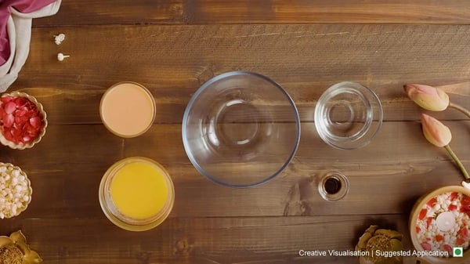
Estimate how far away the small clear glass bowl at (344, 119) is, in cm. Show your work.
Opposite edges: (313, 115), (383, 115)
True size ≈ 15.0 cm
Apparent size = 383 - 313 = 70 px
Focal length ≈ 490 px
Depth = focal length * true size / apparent size = 490 * 15.0 / 70 = 105.0 cm
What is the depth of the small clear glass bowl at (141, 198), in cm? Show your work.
Opposite edges: (98, 193), (175, 193)
True size ≈ 16.2 cm
Apparent size = 175 - 98 = 77 px
Depth = focal length * true size / apparent size = 490 * 16.2 / 77 = 103.1 cm
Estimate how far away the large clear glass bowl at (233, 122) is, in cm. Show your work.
Opposite edges: (181, 129), (300, 129)
True size ≈ 25.3 cm
Apparent size = 300 - 181 = 119 px
Depth = focal length * true size / apparent size = 490 * 25.3 / 119 = 104.2 cm
